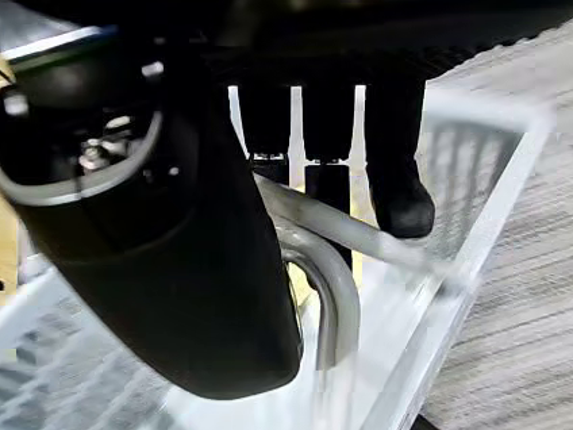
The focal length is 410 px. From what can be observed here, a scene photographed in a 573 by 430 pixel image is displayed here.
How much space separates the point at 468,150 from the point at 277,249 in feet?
0.842

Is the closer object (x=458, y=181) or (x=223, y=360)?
(x=223, y=360)

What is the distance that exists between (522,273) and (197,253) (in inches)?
24.99

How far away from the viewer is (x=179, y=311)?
0.072 meters

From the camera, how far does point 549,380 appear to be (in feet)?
1.716

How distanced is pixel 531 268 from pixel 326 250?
594 mm

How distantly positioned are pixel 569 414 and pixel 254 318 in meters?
0.600

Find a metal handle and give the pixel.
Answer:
[323, 265]

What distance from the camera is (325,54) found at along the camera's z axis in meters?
0.063

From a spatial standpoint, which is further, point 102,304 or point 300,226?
point 300,226

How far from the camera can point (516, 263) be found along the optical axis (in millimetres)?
593

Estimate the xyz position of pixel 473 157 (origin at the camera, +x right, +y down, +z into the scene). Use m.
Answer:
(0.138, -0.042, 0.296)

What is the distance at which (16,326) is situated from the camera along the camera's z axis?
266 millimetres

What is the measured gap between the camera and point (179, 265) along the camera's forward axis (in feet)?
0.215

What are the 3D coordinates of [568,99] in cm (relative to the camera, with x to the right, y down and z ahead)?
(48.2, -19.8, 68.4)

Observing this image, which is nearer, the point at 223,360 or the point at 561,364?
the point at 223,360

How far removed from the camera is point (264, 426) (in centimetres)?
33.2

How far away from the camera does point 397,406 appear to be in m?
0.196
